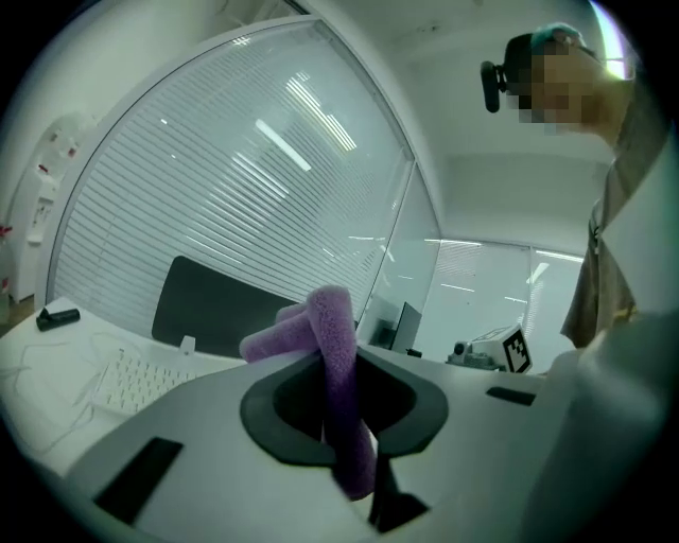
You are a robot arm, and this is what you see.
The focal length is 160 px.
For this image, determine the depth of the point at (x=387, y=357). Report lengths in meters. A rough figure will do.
0.08 meters
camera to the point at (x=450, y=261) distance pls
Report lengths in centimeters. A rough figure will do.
183 centimeters
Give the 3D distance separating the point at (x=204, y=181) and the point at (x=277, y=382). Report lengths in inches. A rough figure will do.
20 inches
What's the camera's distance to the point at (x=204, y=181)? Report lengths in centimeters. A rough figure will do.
32 centimeters
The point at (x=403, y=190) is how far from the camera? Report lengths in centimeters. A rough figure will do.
107 centimeters
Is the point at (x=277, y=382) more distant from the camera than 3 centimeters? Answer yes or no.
yes
